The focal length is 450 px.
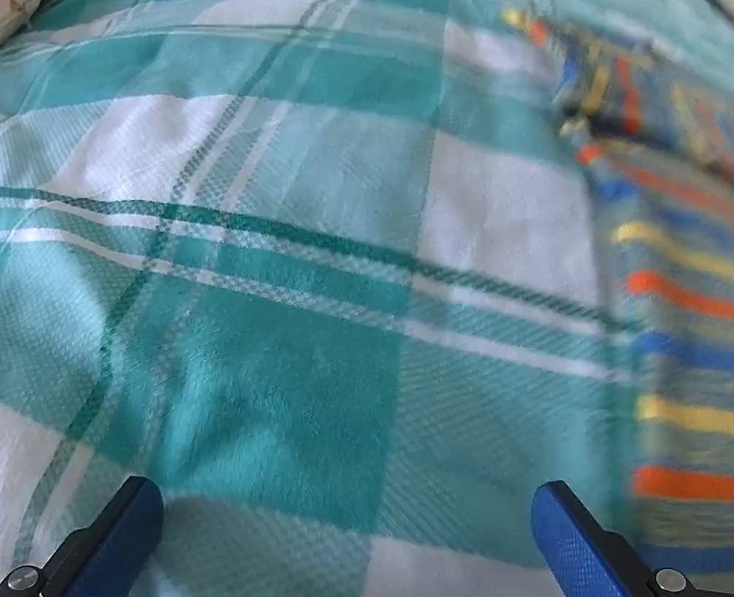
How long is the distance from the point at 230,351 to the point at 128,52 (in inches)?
9.17

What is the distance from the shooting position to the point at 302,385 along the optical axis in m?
0.122

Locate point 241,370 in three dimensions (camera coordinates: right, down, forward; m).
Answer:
(-0.035, 0.020, 0.122)

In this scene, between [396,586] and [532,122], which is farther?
[532,122]

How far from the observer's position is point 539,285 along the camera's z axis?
157mm

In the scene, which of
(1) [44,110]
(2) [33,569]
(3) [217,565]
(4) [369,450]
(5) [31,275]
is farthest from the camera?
(1) [44,110]

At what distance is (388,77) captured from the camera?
21.9 cm

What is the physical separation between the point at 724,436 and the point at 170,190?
9.20 inches

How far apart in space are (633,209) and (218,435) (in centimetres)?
19.6

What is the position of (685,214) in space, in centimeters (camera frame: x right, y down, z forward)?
(16.6, -4.9, 19.0)

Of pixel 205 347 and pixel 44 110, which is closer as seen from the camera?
pixel 205 347

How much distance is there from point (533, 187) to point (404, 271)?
0.080 metres

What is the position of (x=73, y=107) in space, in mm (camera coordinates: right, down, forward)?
(-163, -115, 199)

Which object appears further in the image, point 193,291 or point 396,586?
point 193,291

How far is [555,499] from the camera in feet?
0.293

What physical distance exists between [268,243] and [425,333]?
61mm

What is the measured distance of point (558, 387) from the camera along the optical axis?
5.35 inches

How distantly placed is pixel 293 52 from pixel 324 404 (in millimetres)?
202

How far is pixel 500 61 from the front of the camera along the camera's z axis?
25.6 centimetres

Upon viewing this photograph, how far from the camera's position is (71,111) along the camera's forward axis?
198mm

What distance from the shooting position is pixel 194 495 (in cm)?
9.7

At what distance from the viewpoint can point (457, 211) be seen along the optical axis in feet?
0.559

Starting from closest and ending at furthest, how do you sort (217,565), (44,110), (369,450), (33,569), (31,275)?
(33,569) < (217,565) < (369,450) < (31,275) < (44,110)
